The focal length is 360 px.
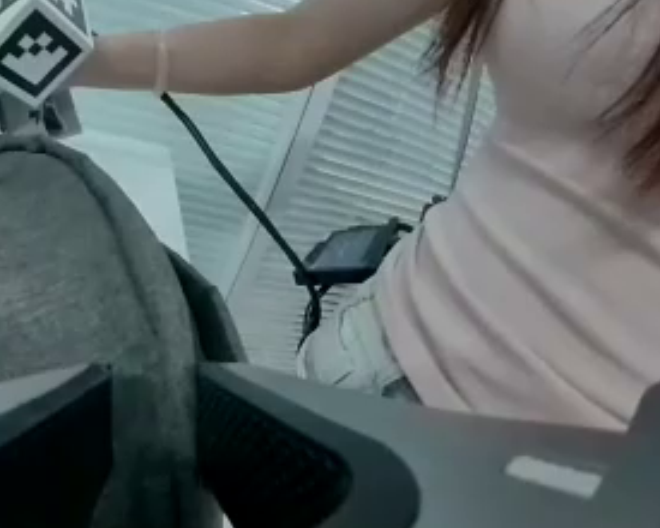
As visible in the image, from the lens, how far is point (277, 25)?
0.282m

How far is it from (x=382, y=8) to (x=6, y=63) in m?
0.310

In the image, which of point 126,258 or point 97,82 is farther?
point 97,82

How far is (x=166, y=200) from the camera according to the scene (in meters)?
0.346

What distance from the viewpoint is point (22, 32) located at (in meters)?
0.129

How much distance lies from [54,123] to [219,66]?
158mm

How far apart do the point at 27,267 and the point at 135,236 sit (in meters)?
0.059

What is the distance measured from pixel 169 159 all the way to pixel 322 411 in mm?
454

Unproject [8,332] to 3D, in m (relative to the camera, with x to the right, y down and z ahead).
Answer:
(-0.122, 0.035, 0.107)

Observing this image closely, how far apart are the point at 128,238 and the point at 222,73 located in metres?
0.214

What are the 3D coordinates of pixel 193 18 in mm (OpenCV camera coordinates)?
(-163, -343, 407)

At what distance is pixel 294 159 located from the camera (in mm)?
593

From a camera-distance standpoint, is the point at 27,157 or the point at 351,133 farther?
the point at 351,133

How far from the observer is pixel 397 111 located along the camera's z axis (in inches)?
25.28

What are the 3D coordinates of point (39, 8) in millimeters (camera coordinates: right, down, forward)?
(-154, -149, 127)

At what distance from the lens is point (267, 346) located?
2.811ft

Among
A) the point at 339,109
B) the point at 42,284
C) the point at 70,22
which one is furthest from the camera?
the point at 339,109

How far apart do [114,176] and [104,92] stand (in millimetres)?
182

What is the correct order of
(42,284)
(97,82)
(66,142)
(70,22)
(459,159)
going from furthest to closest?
(459,159), (66,142), (97,82), (70,22), (42,284)

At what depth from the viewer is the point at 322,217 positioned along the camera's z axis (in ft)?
2.297

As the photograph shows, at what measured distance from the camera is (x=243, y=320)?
30.53 inches

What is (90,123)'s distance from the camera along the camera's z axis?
1.360 feet

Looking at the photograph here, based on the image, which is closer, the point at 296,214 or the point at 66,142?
the point at 66,142
